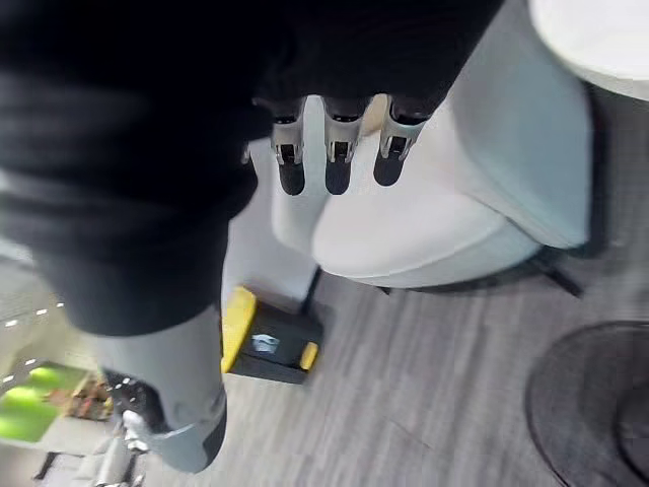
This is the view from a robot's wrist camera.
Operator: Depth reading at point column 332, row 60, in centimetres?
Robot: around 5.7 cm
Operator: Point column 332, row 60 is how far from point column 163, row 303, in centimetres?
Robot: around 9.8 cm
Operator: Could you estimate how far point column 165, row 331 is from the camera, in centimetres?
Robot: around 12.3 cm
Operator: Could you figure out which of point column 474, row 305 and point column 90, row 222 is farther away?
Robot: point column 474, row 305
